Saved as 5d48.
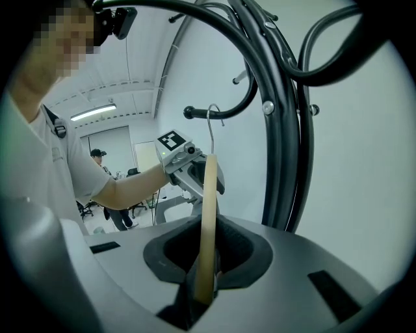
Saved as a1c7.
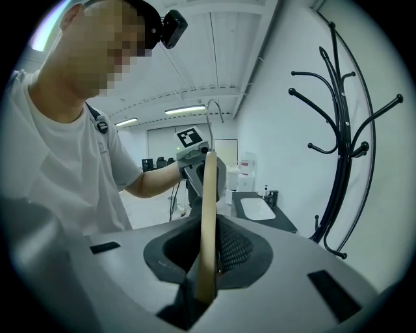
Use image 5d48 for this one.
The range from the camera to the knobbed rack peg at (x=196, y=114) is 14 cm.
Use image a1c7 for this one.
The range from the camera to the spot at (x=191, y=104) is 301 cm.
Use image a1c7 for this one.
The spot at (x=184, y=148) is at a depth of 22 cm.
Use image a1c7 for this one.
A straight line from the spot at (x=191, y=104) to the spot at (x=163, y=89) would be 116 cm long.
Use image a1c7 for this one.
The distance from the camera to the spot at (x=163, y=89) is 203 cm.
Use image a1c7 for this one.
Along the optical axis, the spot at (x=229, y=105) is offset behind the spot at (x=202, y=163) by 303 cm.
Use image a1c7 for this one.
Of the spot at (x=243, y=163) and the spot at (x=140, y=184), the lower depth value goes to the spot at (x=140, y=184).
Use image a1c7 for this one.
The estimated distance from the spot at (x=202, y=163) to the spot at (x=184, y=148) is 5 cm.
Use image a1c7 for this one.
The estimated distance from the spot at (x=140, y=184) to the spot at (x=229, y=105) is 386 cm.
